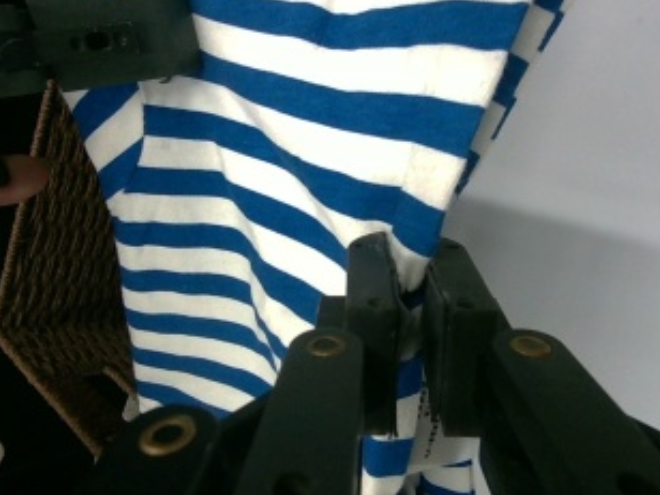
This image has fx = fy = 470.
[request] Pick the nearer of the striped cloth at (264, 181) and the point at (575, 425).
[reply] Between the striped cloth at (264, 181) and the point at (575, 425), the one more in the foreground is the point at (575, 425).
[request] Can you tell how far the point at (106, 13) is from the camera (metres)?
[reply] The z-distance from the camera to the point at (106, 13) is 0.122m.
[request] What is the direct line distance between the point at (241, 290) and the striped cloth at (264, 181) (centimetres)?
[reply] The estimated distance from the striped cloth at (264, 181) to the point at (241, 290) is 5.0cm.
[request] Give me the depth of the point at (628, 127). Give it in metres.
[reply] The camera is separated from the point at (628, 127) by 0.232m.
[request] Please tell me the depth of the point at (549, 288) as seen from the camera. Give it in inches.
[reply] In this image, the depth of the point at (549, 288) is roughly 9.9in.
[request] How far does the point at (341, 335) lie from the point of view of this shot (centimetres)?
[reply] From the viewpoint of this photo, the point at (341, 335) is 7.3cm away.
